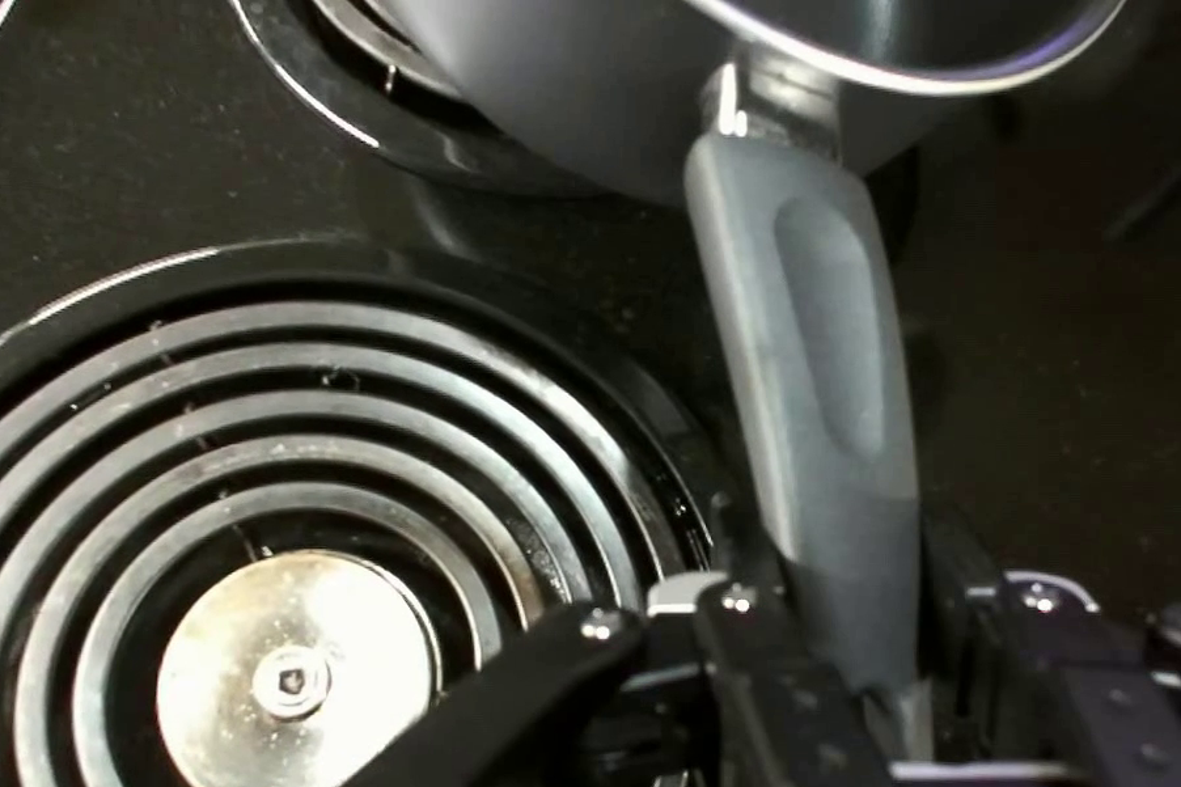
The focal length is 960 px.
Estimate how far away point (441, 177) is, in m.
0.269
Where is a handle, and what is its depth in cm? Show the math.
Location: (781, 207)
Edges: (765, 140), (895, 691)
Size in pixels = √((895 - 765)² + (691 - 140)²) = 566 px
Real size ≈ 9.8 cm
Distance = focal length × real size / size in pixels = 960 × 9.8 / 566 = 16.6 cm
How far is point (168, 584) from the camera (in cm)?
22.5
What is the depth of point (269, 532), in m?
0.232
